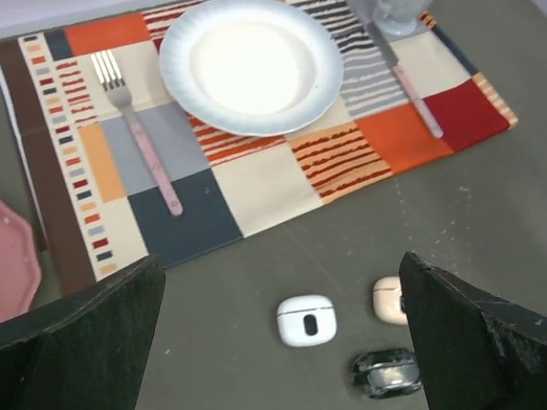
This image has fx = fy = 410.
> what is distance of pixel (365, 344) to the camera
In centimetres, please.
approximately 38.7 centimetres
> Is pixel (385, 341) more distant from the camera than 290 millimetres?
yes
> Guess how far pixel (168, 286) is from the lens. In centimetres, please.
approximately 38.8 centimetres
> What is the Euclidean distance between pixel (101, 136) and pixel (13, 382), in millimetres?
approximately 418 millimetres
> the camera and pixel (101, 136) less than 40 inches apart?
yes
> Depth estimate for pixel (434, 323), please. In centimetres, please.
approximately 11.5 centimetres
